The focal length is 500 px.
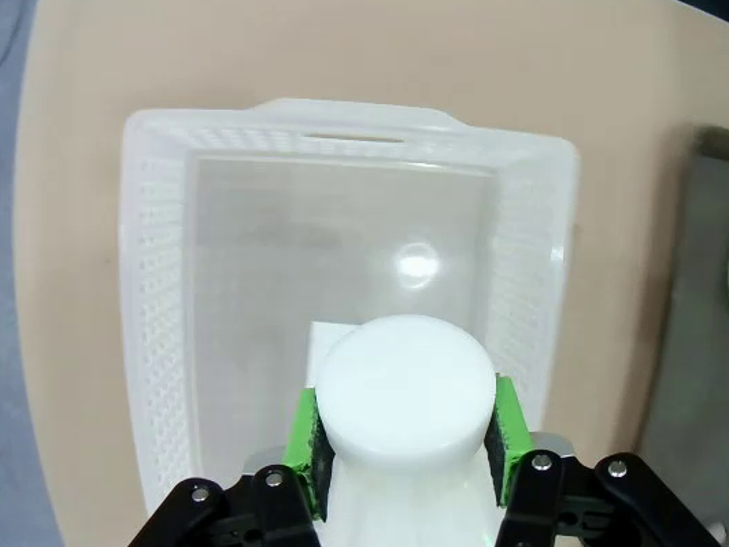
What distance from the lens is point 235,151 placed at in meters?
0.273

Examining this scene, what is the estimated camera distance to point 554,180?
230mm

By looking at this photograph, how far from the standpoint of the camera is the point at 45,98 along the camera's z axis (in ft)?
0.850

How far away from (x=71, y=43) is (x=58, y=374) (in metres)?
0.218

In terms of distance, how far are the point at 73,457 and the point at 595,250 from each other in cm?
39.7

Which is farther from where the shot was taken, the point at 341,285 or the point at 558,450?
the point at 341,285

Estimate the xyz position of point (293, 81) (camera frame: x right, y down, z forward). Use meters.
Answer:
(-0.042, -0.112, 0.275)

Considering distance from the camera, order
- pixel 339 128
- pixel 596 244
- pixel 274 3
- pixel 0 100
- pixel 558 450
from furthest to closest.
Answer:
pixel 0 100
pixel 596 244
pixel 274 3
pixel 339 128
pixel 558 450

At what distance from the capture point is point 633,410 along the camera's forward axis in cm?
33.8

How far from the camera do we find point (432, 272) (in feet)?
0.987

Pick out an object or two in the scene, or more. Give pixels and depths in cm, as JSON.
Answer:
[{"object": "flask", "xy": [403, 407], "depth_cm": 12.9}]

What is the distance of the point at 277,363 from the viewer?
0.301 metres

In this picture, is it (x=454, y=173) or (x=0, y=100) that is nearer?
(x=454, y=173)

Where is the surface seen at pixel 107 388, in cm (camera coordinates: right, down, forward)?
(-17.1, 7.6, 29.4)

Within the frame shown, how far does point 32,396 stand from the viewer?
28.8 cm

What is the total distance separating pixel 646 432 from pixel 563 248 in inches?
8.37

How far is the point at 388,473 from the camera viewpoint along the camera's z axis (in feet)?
0.405

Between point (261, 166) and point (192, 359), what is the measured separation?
12.5 centimetres
